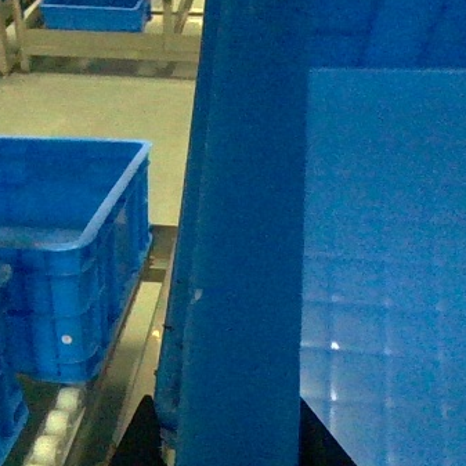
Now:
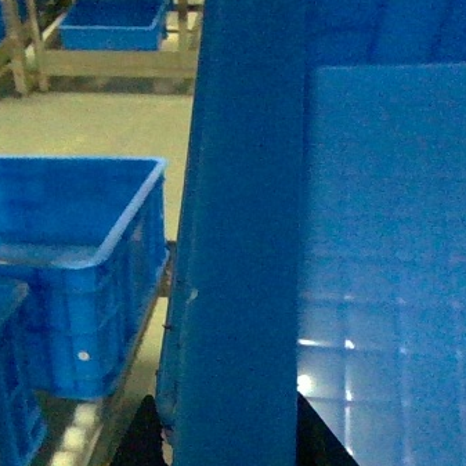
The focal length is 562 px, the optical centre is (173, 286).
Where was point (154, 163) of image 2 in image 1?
[138, 146]
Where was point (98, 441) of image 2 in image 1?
[81, 425]
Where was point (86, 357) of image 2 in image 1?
[69, 341]
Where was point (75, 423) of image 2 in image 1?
[58, 407]
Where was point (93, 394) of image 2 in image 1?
[76, 378]
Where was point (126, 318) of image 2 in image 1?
[109, 302]
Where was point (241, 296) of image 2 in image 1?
moved
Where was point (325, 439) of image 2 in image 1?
on the gripper
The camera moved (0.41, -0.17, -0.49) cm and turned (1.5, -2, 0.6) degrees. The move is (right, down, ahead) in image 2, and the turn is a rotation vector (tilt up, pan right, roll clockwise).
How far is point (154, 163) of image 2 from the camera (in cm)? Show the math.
Same point in image 1: (138, 146)
Lens distortion: small
With the camera's turn undone = (138, 146) rotated by (-1.5, 2, -0.6) degrees = (156, 162)
Disparity in x = 156 - 154 = 2 px, too small to triangulate
Depth by eye: about 89.6 cm
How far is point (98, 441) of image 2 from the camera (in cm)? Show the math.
Same point in image 1: (81, 425)
Lens distortion: small
With the camera's turn undone = (81, 425) rotated by (-1.5, 2, -0.6) degrees = (102, 441)
Disparity in x = 102 - 98 = 4 px, too small to triangulate
Depth by eye: about 57.8 cm
